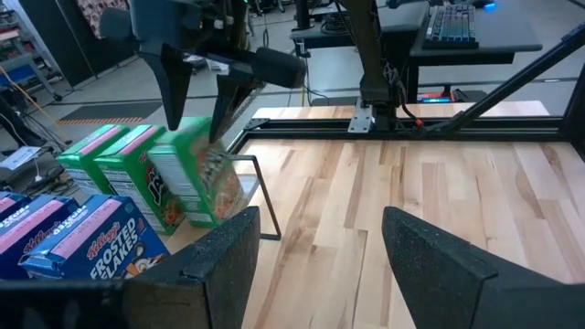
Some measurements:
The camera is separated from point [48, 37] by 442.9 cm.
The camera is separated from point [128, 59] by 554.8 cm.
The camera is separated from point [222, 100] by 27.8 cm.
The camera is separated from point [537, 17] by 339.0 cm.
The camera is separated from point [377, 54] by 54.9 cm.
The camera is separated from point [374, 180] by 60.1 cm.
